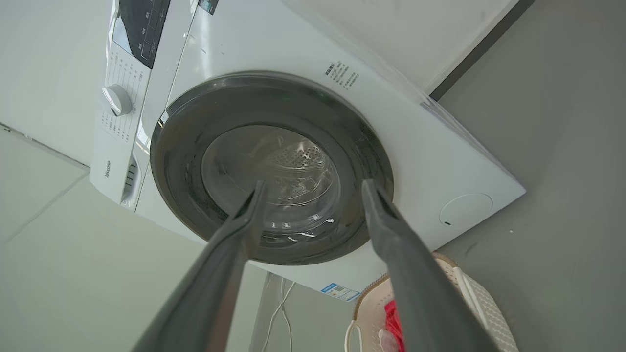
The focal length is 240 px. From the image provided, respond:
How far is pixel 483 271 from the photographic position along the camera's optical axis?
0.530 m

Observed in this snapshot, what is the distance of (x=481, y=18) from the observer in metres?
0.793

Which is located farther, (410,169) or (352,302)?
(352,302)

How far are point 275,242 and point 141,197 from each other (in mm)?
344

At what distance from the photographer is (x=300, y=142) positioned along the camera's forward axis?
507 millimetres

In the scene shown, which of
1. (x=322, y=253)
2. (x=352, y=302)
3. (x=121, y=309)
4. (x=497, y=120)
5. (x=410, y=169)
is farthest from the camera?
(x=121, y=309)

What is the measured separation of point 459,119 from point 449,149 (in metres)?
0.480

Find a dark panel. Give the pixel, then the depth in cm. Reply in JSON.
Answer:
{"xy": [142, 26], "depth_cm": 36.8}

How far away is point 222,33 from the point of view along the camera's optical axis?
35.8 centimetres

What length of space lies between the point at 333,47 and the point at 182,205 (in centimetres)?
45.4

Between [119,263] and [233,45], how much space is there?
4.018ft

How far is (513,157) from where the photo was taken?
59.6cm

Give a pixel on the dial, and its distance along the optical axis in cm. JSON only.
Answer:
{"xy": [118, 99], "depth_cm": 42.7}

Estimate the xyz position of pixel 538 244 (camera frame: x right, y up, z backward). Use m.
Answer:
(0.458, -0.140, -0.465)

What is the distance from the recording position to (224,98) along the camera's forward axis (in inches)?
14.81

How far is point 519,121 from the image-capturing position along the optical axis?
623mm

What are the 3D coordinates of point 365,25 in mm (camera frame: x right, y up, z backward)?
(194, 530, -848)

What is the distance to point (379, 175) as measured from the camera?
0.443 m

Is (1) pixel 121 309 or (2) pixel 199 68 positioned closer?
(2) pixel 199 68
